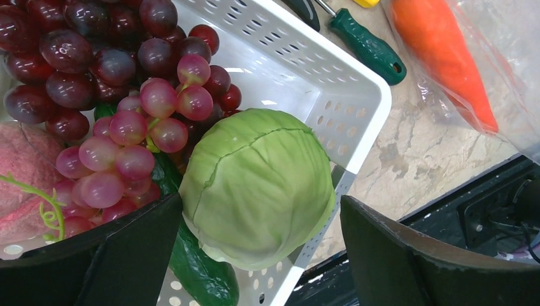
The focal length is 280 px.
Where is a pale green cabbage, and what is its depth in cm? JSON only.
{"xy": [258, 185], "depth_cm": 13.1}
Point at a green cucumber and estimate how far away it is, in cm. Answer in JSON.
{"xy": [198, 268], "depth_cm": 18.0}
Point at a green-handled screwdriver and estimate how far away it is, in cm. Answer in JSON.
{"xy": [365, 46], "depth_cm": 24.0}
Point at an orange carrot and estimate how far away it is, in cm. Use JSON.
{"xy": [442, 53], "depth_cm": 26.5}
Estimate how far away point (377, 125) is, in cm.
19.0
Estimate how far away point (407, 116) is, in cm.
29.7
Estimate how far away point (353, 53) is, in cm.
25.7
